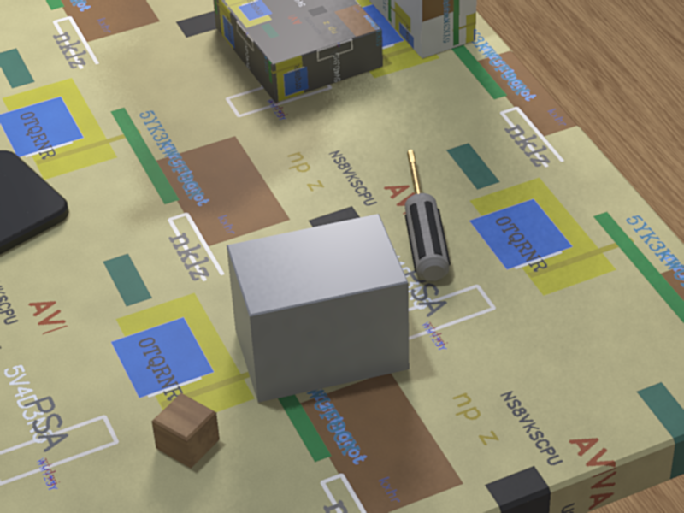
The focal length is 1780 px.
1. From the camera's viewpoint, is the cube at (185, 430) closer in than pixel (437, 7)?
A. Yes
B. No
A
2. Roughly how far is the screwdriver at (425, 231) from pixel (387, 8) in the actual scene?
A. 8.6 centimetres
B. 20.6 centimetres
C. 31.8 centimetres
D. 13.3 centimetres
B
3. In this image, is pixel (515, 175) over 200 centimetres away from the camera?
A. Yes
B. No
B
